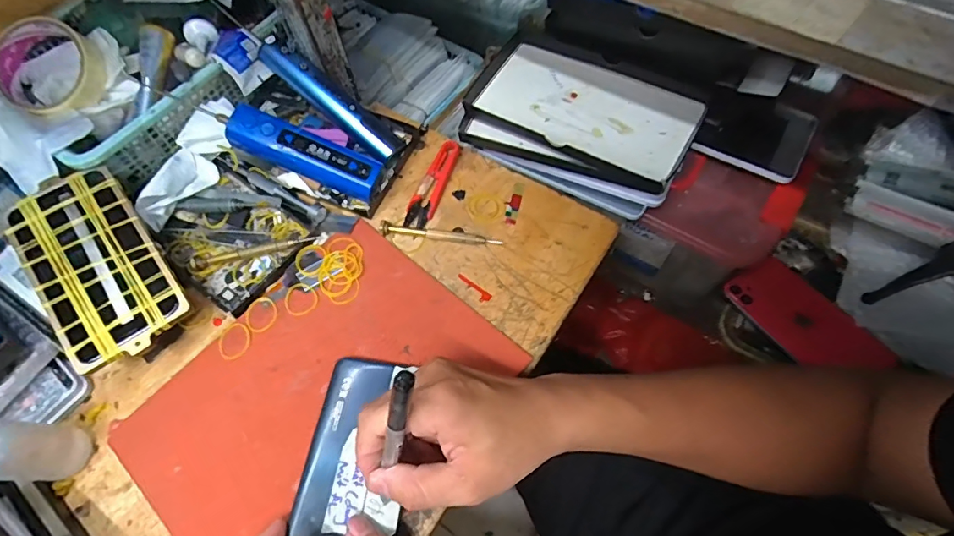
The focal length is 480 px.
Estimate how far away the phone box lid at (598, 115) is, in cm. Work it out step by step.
Opposite edges: (475, 84), (692, 142)
Actual span parallel to the image plane ≈ 20.8 cm
Apparent span = √((692 − 475)² + (142 − 84)²) = 225 px
Distance = focal length × actual span / apparent span = 480 × 20.8 / 225 = 44.4 cm
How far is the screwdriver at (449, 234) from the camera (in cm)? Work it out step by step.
Opposite edges: (379, 226), (502, 241)
Actual span parallel to the image plane ≈ 10.9 cm
Apparent span = √((502 − 379)² + (241 − 226)²) = 124 px
Distance = focal length × actual span / apparent span = 480 × 10.9 / 124 = 42.2 cm
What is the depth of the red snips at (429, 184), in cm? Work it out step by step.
Opposite edges: (452, 140), (412, 227)
Actual span parallel to the image plane ≈ 9.0 cm
Apparent span = √((452 − 412)² + (227 − 140)²) = 96 px
Distance = focal length × actual span / apparent span = 480 × 9.0 / 96 = 45.0 cm
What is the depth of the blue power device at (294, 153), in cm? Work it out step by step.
Opposite edges: (228, 121), (381, 188)
Actual span parallel to the image plane ≈ 14.7 cm
Apparent span = √((381 − 228)² + (188 − 121)²) = 167 px
Distance = focal length × actual span / apparent span = 480 × 14.7 / 167 = 42.3 cm
